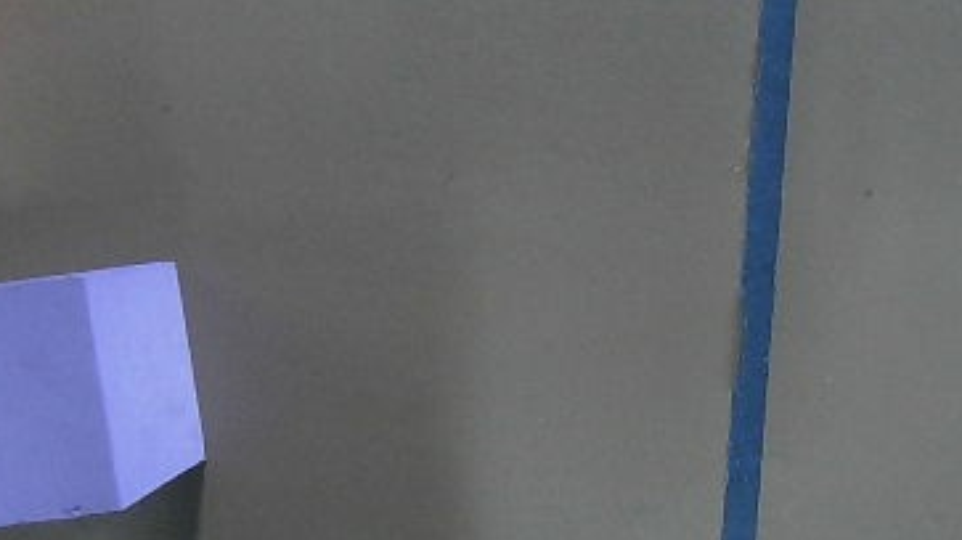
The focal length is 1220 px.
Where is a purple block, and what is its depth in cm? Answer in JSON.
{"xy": [17, 398], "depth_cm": 30.2}
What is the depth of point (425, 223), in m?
0.357
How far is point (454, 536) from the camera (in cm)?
36.5
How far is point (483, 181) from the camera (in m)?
0.356
